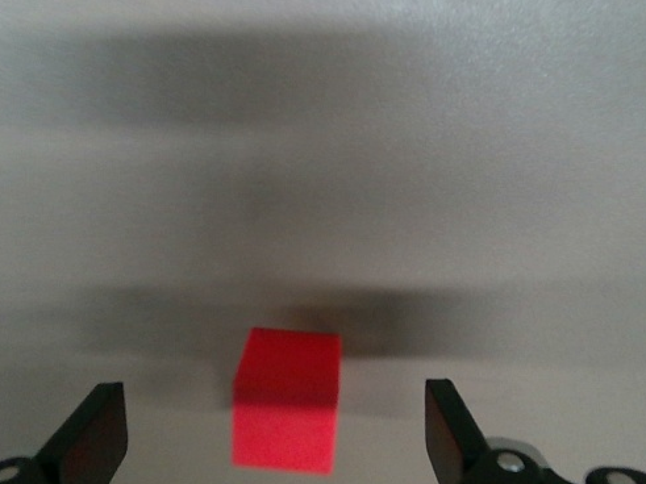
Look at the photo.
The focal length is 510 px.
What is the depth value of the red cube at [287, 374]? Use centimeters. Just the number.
17.2
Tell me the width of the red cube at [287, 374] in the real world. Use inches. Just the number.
1.3
